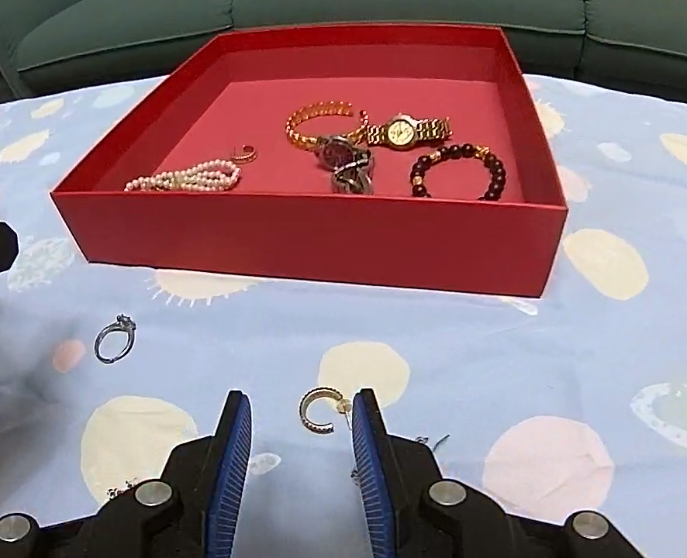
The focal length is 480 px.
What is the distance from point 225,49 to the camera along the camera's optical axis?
1.221 feet

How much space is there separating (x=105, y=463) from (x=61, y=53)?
120.6cm

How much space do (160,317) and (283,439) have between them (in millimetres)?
88

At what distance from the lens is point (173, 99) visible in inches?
12.22

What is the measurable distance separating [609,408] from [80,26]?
1.288m

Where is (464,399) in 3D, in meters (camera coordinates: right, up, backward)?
(0.045, -0.044, -0.169)

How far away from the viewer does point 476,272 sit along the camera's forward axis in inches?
7.66

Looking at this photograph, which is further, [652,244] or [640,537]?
[652,244]

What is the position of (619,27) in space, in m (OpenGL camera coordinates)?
(0.524, 0.459, -0.686)

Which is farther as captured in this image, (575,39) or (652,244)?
(575,39)

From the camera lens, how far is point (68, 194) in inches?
8.00

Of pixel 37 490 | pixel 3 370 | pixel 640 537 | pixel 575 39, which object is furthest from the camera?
pixel 575 39

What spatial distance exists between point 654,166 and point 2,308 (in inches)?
16.37

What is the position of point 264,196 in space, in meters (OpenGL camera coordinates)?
(-0.031, 0.033, -0.185)

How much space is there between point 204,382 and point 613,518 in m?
0.164

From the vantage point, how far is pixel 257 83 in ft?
1.272

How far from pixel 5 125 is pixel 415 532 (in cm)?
60.0

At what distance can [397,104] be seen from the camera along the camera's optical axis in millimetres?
337

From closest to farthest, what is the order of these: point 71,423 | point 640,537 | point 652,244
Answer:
point 640,537, point 71,423, point 652,244

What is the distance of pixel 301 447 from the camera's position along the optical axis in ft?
0.528

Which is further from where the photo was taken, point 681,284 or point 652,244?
point 652,244

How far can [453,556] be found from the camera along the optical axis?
0.064 meters

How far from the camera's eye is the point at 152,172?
29.6cm
